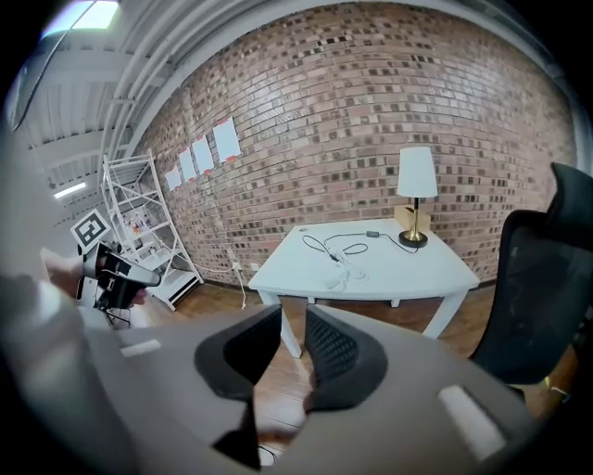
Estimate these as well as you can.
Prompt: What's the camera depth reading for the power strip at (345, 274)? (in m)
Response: 0.413

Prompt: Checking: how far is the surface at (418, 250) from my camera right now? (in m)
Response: 0.442

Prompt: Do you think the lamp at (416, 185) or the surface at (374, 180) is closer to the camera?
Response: lamp at (416, 185)

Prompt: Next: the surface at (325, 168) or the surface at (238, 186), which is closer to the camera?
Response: surface at (325, 168)

